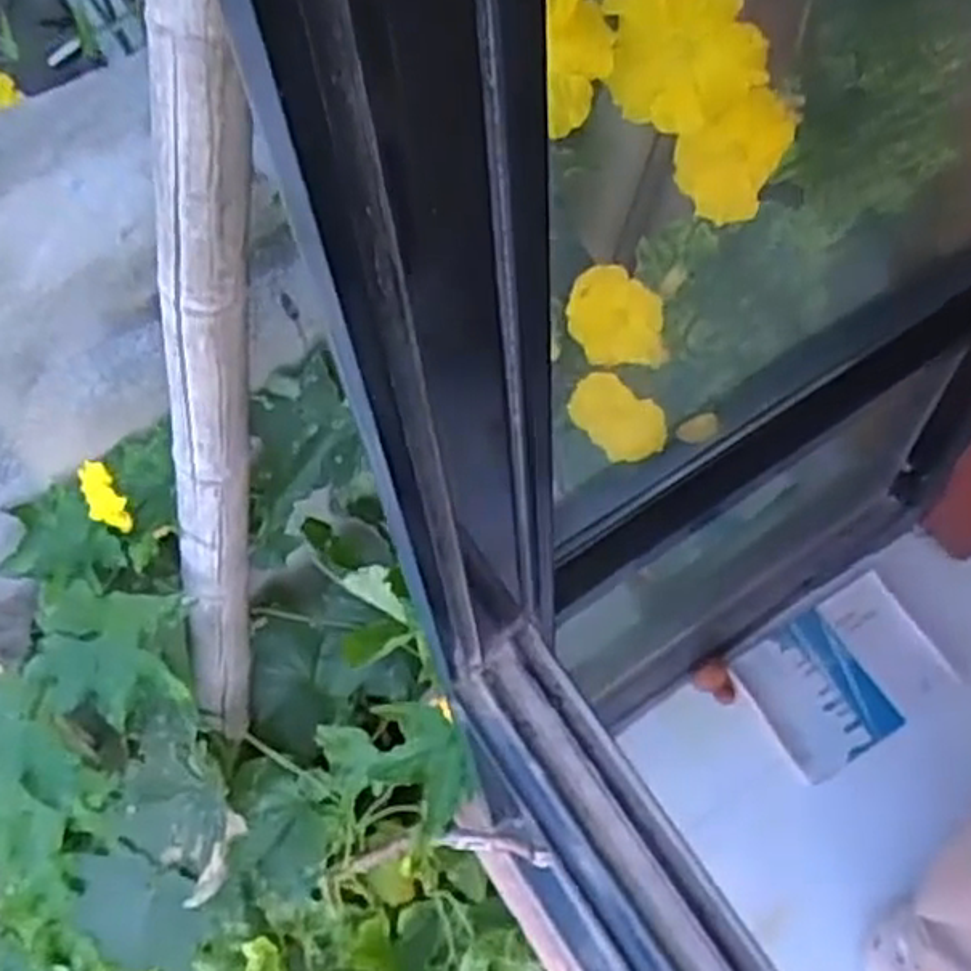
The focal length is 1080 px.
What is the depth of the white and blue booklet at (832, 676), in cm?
145.9
